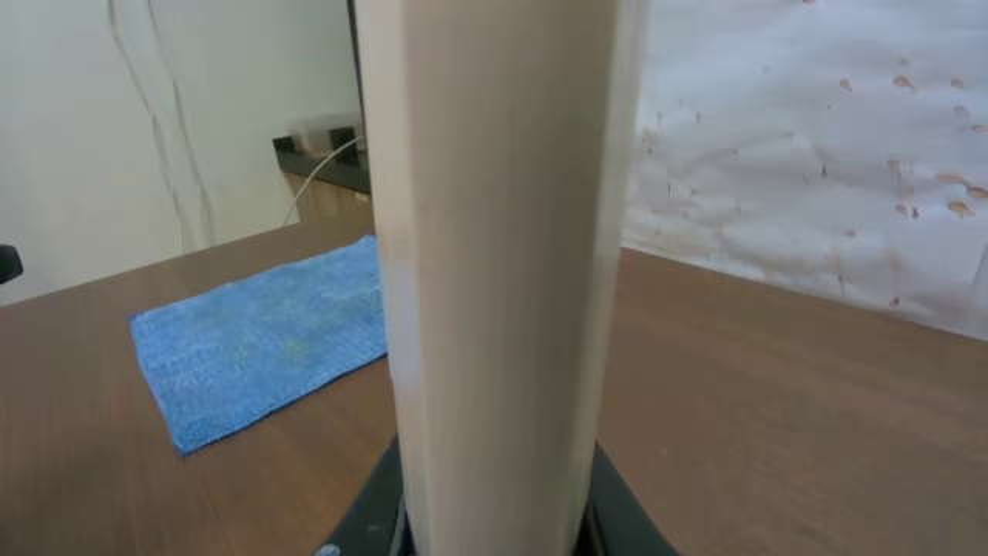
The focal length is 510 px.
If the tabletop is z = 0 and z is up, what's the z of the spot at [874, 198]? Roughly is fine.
91 mm
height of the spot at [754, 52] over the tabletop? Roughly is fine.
204 mm
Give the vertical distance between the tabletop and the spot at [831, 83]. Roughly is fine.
178 mm
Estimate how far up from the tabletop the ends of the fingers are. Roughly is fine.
163 mm
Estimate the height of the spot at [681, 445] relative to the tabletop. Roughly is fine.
0 mm
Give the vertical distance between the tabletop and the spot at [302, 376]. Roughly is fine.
0 mm
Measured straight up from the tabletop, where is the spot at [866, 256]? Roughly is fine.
43 mm
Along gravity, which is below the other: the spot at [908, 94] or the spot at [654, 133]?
The spot at [654, 133]
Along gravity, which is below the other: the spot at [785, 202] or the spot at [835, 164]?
The spot at [785, 202]
